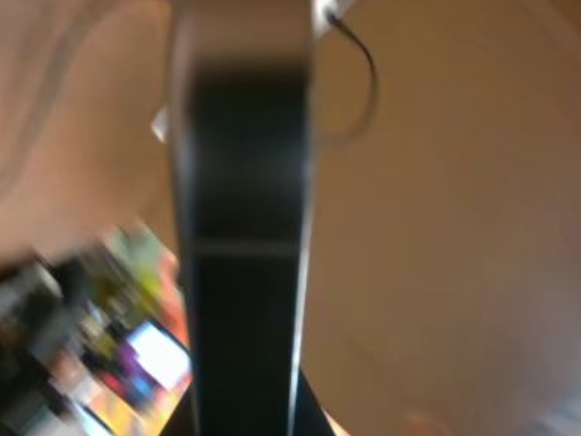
Of point (156, 316) and point (473, 392), which lies nearer to the camera?
1. point (156, 316) 2. point (473, 392)
-> 2.
whats closer to the camera point (26, 208) or point (473, 325)
1. point (26, 208) 2. point (473, 325)
-> 1.
From this vantage point, how far off is point (503, 166)?
1. 0.223 m 2. 0.859 m 3. 0.438 m
-> 2.
Depth of point (401, 70) from the viewer?
1. 0.533 m 2. 1.329 m 3. 0.338 m 4. 0.842 m
-> 4.
What is the distance between the camera and point (311, 333)?
1. 0.958 m 2. 0.600 m
-> 1.
